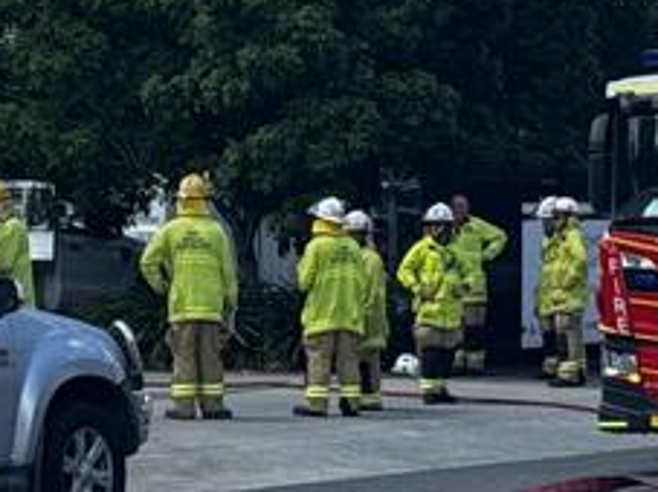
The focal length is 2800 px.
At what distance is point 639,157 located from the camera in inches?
741

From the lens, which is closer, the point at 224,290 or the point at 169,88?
the point at 224,290

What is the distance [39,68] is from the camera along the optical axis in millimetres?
30966

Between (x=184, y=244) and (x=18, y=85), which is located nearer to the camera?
(x=184, y=244)

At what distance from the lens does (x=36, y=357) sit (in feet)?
49.3

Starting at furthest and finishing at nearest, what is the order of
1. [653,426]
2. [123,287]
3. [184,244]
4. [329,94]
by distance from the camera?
[123,287] → [329,94] → [184,244] → [653,426]

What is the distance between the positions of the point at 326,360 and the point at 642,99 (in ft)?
17.7

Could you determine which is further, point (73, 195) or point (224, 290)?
point (73, 195)

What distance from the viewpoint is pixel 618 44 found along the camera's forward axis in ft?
122

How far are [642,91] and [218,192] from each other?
12447mm

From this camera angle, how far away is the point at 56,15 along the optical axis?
31.4 m

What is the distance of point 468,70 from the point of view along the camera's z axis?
108ft

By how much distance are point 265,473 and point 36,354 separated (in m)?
4.86

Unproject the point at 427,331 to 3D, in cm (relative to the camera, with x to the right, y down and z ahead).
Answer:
(92, 80, 2606)

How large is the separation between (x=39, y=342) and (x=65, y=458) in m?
0.65

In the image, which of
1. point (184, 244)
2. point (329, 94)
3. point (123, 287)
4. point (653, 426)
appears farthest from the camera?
point (123, 287)

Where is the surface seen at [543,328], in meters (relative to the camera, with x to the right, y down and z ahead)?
(2.23, 0.86, 29.09)

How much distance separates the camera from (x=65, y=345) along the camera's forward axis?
50.1 feet

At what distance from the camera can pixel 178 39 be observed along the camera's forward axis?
102 feet

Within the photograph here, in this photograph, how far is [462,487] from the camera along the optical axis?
18681 millimetres

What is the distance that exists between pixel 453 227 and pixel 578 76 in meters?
6.58

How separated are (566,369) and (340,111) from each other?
3.86 meters

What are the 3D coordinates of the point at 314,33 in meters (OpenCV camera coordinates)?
(-0.15, -2.27, 29.76)
